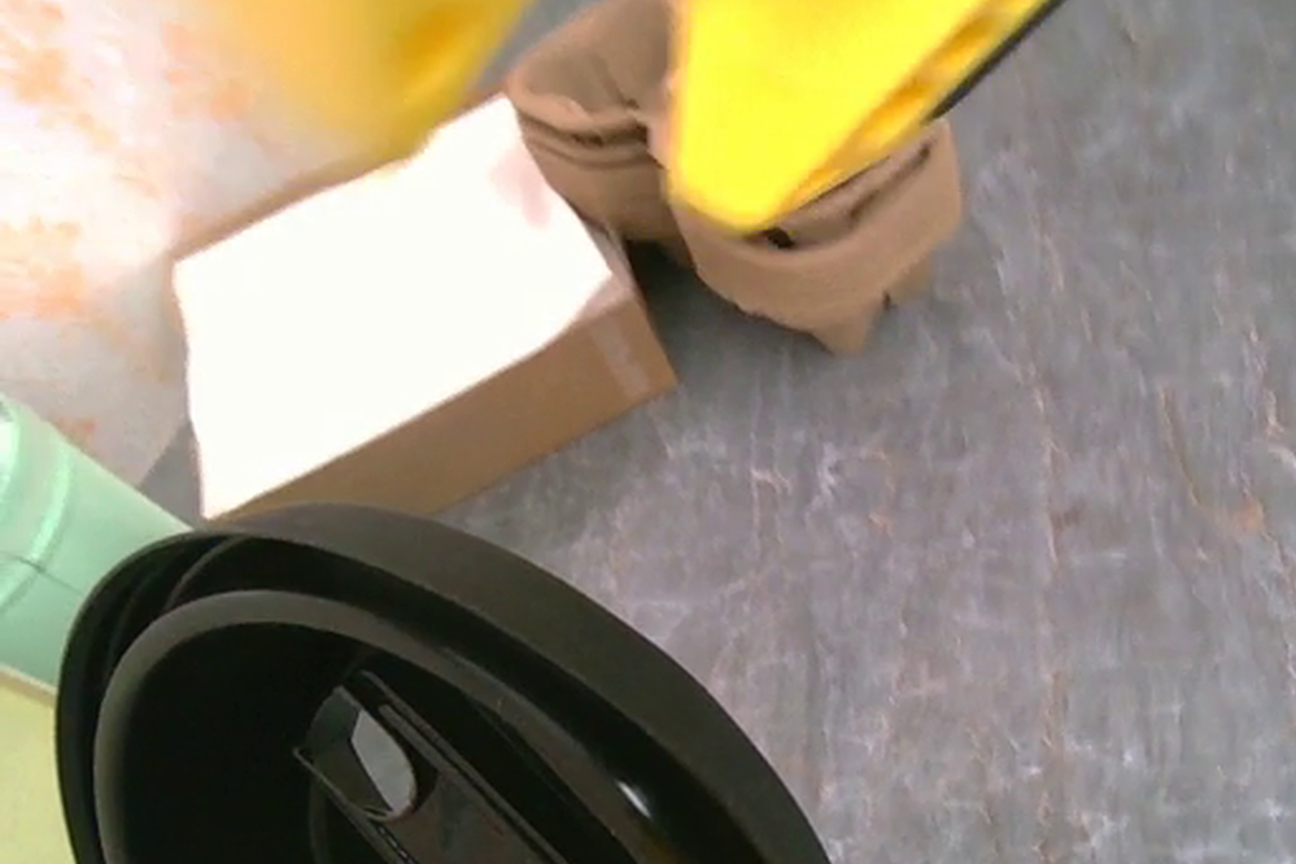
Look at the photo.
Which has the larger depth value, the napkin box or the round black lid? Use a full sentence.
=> Of the napkin box and the round black lid, the one with the larger depth is the napkin box.
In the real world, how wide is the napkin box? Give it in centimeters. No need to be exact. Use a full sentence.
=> The width across the napkin box works out to 21 cm.
